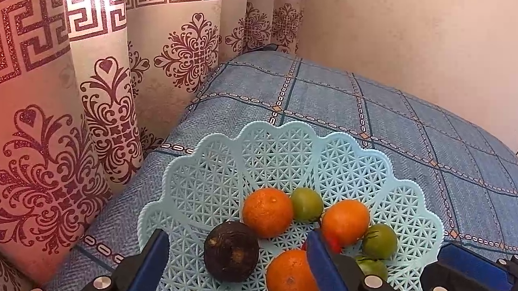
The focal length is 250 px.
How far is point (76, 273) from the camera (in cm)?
14.9
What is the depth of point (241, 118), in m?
0.306
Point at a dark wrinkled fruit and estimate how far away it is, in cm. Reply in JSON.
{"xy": [230, 258], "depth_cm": 15.2}
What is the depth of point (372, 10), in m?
0.808
